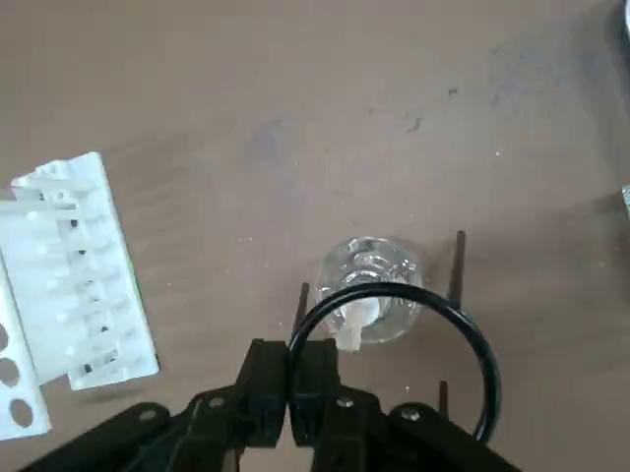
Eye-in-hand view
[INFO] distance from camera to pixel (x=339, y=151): 31.1 cm
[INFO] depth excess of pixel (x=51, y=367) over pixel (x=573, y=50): 4.1 cm
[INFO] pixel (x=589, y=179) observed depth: 27.2 cm
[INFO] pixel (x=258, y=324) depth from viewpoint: 34.0 cm
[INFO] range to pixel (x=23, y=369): 28.2 cm
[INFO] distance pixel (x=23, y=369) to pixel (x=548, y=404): 39.9 cm
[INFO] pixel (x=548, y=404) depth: 29.1 cm
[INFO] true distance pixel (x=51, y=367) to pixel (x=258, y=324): 17.0 cm
